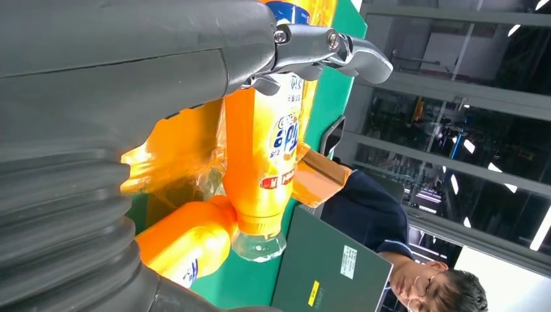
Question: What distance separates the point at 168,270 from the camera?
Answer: 9.2 inches

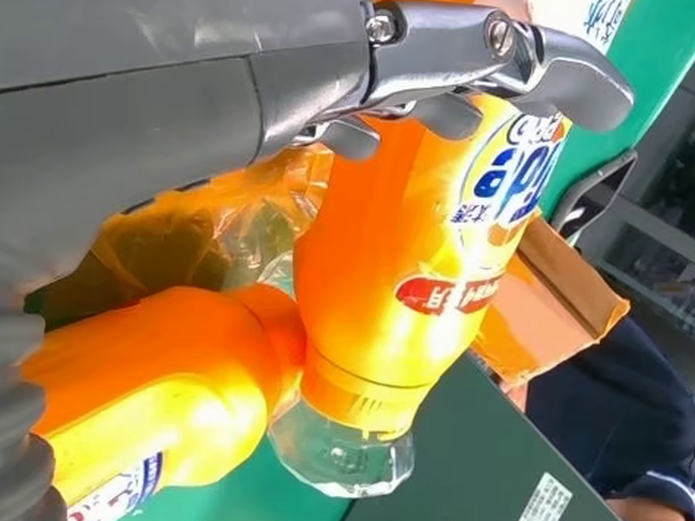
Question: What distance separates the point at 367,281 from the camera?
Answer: 7.7 inches

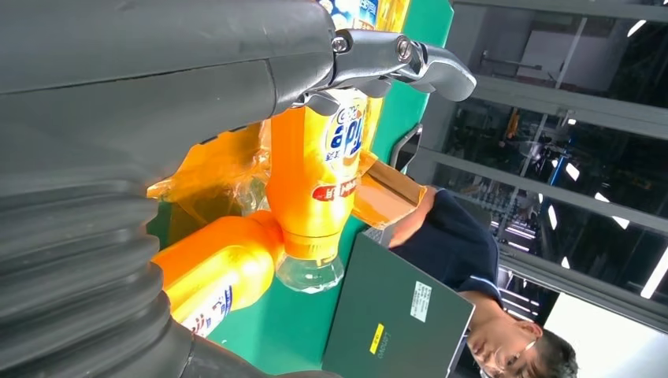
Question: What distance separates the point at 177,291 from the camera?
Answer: 8.5 inches

